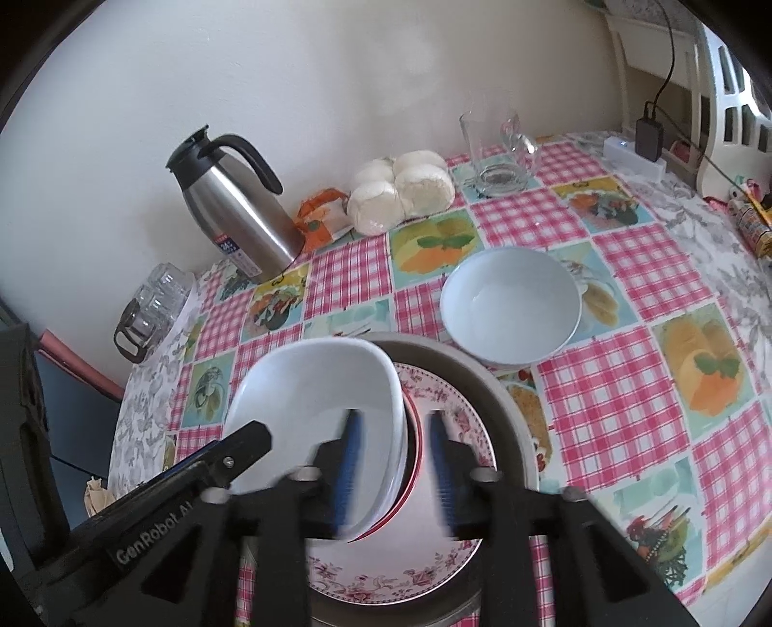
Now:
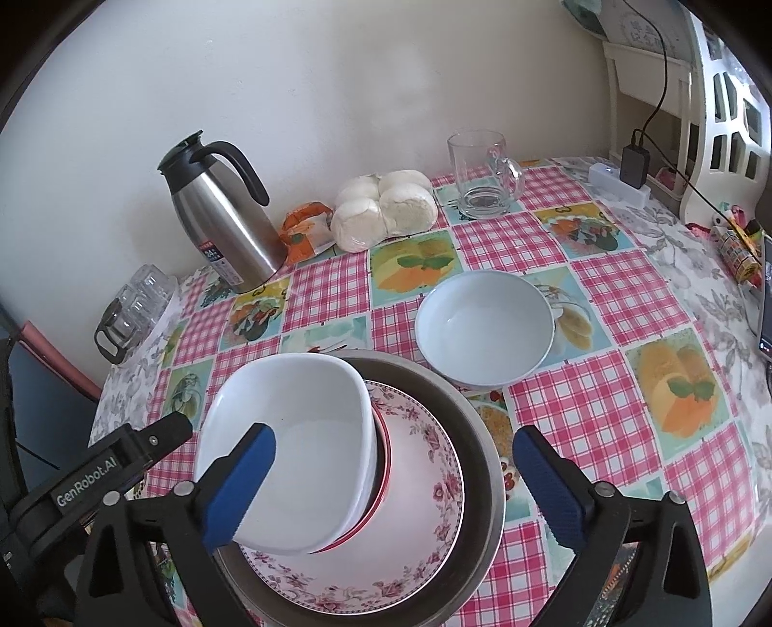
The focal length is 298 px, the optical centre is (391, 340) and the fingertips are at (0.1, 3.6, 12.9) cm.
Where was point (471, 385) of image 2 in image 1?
[499, 363]
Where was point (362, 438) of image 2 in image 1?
[393, 420]
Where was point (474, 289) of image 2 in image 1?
[497, 266]
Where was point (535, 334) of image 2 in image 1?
[561, 311]
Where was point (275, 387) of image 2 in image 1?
[301, 374]
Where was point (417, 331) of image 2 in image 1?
[442, 311]
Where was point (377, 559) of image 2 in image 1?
[408, 546]
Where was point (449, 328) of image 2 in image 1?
[475, 306]
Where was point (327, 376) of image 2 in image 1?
[354, 359]
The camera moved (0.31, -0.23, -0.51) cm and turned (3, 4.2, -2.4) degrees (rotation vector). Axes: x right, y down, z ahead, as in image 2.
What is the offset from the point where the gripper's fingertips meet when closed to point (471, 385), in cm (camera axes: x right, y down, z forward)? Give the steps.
Match in image 1: (499, 363)
Lens distortion: small
Corrected for the turn = (499, 363) rotated by (-3, -4.2, 2.4) degrees = (474, 382)
Disparity in x = 474 - 471 = 3 px, too small to triangulate
Estimated depth ≈ 20.3 cm
Right of the camera ≈ 5.6 cm
Down from the camera ≈ 3.2 cm
Offset = (right, down, depth) - fingertips = (5.6, 3.2, 20.3) - (0.1, 3.6, 12.9) = (5.5, -0.4, 7.4) cm
Would the fingertips close on that exact spot? no
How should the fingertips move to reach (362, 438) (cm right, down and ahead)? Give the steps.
Match in image 1: (393, 420)
Lens distortion: small
Corrected for the turn = (393, 420) rotated by (-3, -4.2, 2.4) degrees = (367, 437)
Disparity in x = 367 - 362 = 5 px, too small to triangulate
Estimated depth ≈ 12.4 cm
Right of the camera ≈ -1.3 cm
Down from the camera ≈ 4.3 cm
Offset = (right, down, depth) - fingertips = (-1.3, 4.3, 12.4) - (0.1, 3.6, 12.9) = (-1.4, 0.7, -0.5) cm
Would the fingertips close on that exact spot? yes
